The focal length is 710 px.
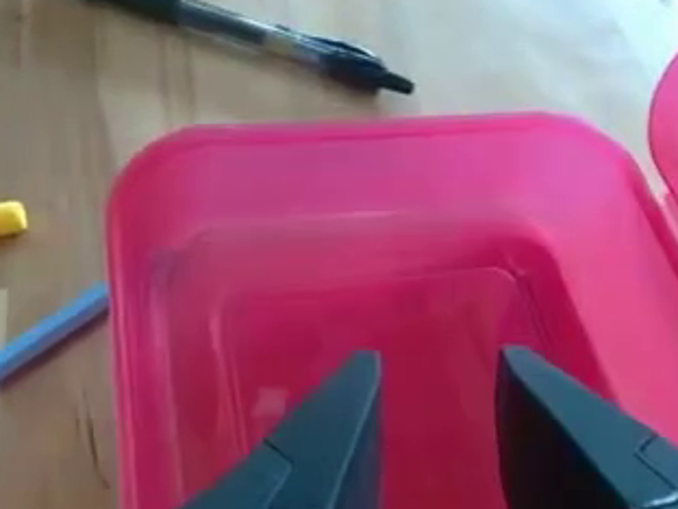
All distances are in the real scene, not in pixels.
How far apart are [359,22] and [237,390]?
0.510 feet

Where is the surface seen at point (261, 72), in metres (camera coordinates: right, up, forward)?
(-0.027, 0.065, 0.254)

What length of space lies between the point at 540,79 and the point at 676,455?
0.713ft

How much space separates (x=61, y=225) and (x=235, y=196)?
0.06 m

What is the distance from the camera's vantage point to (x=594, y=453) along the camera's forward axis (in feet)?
0.22

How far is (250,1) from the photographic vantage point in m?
0.28

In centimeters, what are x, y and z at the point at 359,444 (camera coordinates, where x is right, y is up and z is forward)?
(0.2, -2.0, 7.4)

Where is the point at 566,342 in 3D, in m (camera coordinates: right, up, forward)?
(0.066, -0.026, 0.202)

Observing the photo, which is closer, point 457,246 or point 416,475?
point 416,475

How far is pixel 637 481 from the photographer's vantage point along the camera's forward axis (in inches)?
2.45

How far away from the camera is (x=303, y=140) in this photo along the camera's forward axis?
0.622 ft

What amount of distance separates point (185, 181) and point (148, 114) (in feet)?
0.22

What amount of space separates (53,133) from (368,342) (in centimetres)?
12.5

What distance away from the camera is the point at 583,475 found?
6.7cm

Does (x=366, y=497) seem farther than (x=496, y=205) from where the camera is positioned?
No

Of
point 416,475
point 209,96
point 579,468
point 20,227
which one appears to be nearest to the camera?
point 579,468

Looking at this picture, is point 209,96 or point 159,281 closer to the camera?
point 159,281

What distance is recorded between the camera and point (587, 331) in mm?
202

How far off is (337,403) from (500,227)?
0.471ft

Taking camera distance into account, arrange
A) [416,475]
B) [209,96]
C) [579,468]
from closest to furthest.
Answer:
[579,468], [416,475], [209,96]

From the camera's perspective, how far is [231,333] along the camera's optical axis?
196 mm

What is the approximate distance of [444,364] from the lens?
0.645ft

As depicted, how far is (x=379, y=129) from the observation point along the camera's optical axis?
0.639 ft
